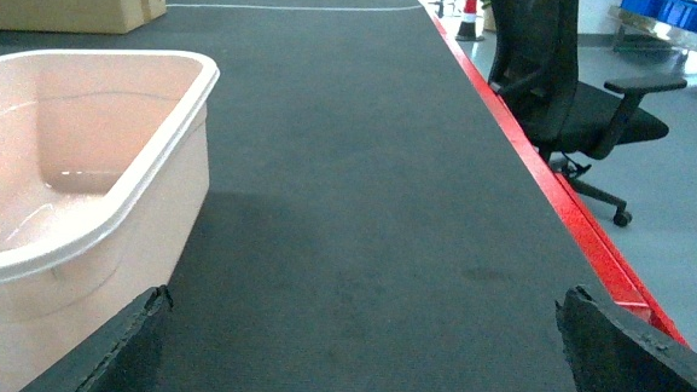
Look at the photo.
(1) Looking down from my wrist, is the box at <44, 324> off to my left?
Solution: Yes.
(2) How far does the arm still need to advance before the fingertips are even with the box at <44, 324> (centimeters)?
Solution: 10.7
